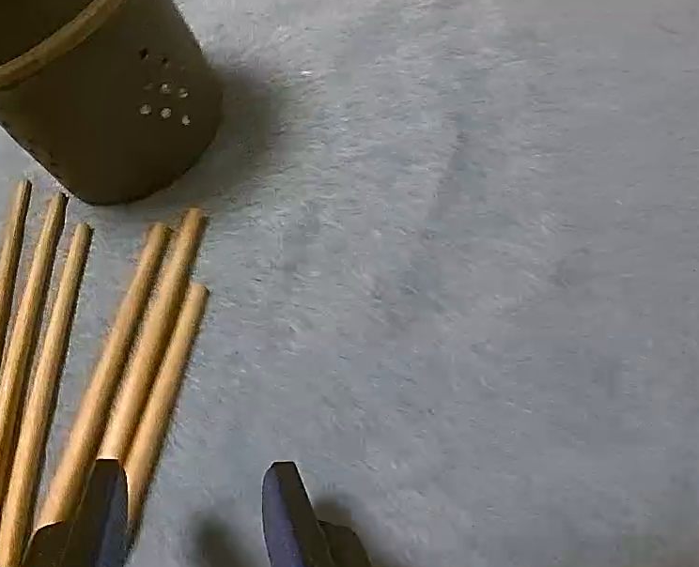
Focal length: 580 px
The estimated depth of point x=217, y=25 from the camera is 9 inches.
Point x=238, y=483 has a depth from the camera of 6 inches.
The depth at point x=654, y=298 is 6 inches.
The distance from the camera to point x=135, y=317 is 7 inches.
In this image, the depth of point x=396, y=504 is roughly 5 inches.
In this image, the depth of point x=209, y=225 is roughly 7 inches.
The range from the camera to point x=236, y=389 is 6 inches.
